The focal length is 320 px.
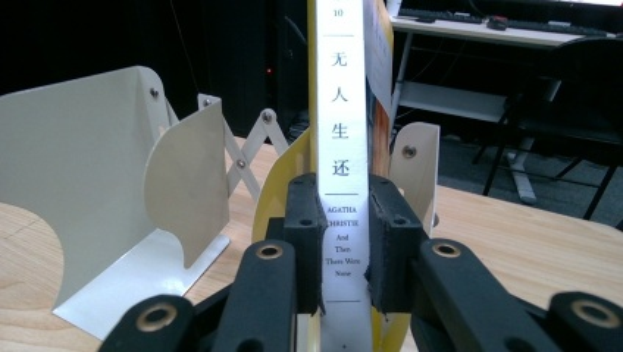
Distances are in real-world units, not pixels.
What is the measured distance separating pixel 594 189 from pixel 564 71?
0.84 metres

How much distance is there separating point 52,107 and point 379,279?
0.851ft

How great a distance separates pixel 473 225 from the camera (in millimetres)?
393

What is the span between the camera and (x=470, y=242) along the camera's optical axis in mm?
366

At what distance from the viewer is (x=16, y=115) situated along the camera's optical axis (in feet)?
0.68

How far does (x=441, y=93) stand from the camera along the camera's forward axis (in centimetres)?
194.7

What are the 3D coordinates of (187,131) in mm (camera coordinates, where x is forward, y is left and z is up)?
(251, 97, 35)

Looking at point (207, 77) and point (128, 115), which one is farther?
point (207, 77)

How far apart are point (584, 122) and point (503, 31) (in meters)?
0.54

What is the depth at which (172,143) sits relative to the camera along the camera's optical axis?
0.24m

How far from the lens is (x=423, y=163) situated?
220 mm

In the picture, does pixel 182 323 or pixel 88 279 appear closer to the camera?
pixel 182 323

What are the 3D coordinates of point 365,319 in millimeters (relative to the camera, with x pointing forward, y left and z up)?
(87, -15, -39)

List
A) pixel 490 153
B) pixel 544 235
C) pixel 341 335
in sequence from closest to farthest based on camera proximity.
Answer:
1. pixel 341 335
2. pixel 544 235
3. pixel 490 153

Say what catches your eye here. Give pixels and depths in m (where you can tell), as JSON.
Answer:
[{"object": "rack", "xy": [110, 191], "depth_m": 0.287}, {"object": "book", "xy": [338, 110]}]

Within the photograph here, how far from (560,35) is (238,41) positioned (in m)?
1.34

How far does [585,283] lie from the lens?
0.33m

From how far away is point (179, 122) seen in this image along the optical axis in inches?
9.51
